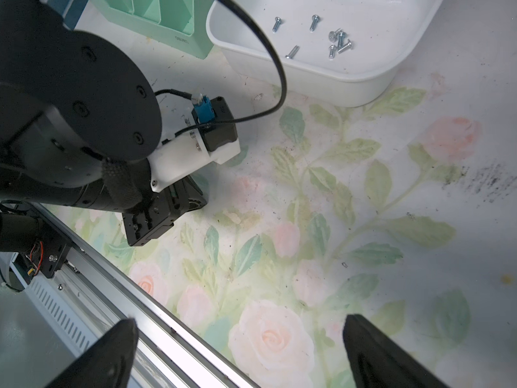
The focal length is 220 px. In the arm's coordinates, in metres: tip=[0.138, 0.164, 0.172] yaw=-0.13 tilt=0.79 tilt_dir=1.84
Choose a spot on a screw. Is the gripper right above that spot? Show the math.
Screw: pixel (333, 34)
Going straight down, the gripper lands at: (288, 286)
Gap right in the image ≈ 0.074 m
Gap up in the image ≈ 0.294 m
Image right, in the arm's axes = (cos(yaw), sin(yaw)) = (cos(-0.13), sin(-0.13)) = (0.992, -0.130)
Image up, in the arm's axes = (-sin(yaw), cos(yaw)) = (0.130, 0.992)
Move = gap right * image right + gap up * image up = 0.074 * (0.992, -0.130) + 0.294 * (0.130, 0.992) = (0.112, 0.282) m
Target = tip + move = (0.138, 0.164) + (0.112, 0.282) = (0.250, 0.446) m
Distance to move = sqrt(0.112^2 + 0.282^2) = 0.303 m
Lined up (within 0.02 m)? 0.303 >= 0.02, so no
